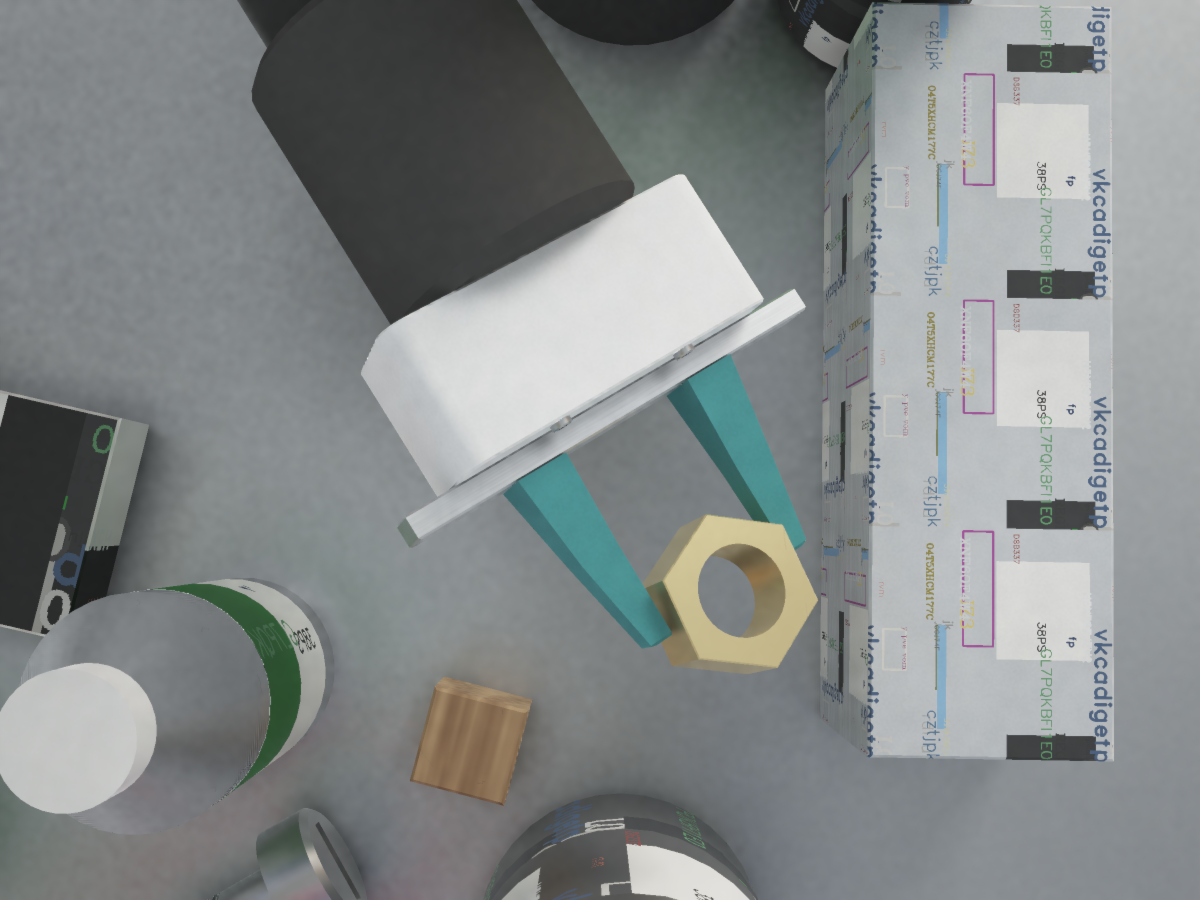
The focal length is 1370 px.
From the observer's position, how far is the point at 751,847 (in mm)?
429

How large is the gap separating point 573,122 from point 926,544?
0.147 metres

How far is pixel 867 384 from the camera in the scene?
1.200ft

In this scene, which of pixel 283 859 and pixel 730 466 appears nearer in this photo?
pixel 730 466

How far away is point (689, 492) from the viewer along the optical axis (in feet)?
1.430

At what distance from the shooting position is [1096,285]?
14.33 inches

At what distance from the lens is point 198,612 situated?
0.331 meters

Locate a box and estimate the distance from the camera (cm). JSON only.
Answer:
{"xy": [969, 385], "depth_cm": 36.2}

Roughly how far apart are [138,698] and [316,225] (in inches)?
7.59

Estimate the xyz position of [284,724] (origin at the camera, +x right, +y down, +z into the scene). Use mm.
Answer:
(-84, 73, 366)

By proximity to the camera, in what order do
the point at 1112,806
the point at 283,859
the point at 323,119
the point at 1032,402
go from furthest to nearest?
the point at 1112,806, the point at 283,859, the point at 1032,402, the point at 323,119

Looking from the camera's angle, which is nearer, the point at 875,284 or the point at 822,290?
the point at 875,284

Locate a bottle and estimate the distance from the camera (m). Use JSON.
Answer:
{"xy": [164, 702], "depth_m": 0.306}

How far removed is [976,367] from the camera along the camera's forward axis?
0.362m

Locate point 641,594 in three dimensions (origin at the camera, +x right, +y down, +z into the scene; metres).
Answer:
(0.009, 0.032, 0.298)

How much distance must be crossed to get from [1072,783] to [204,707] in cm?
27.0

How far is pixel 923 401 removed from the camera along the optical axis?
362 millimetres

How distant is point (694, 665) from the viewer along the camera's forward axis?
30.5 cm

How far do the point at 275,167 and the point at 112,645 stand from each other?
0.188 metres
